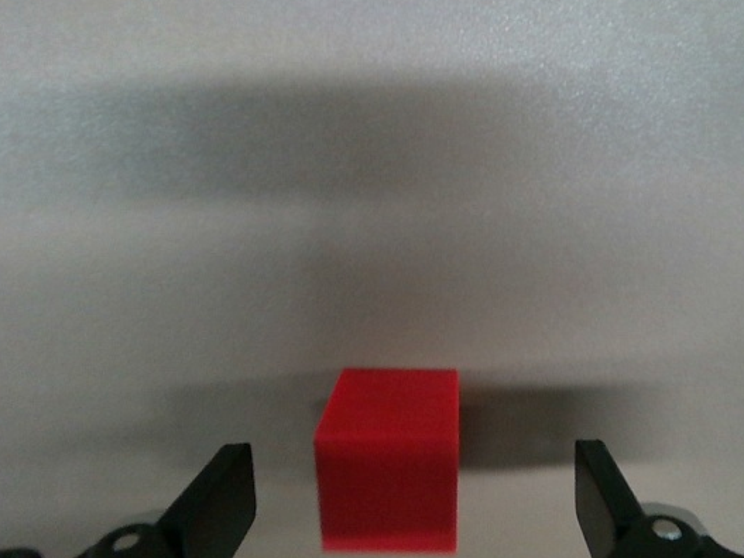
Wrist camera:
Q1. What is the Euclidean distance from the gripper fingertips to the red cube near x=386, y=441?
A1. 3.5 centimeters

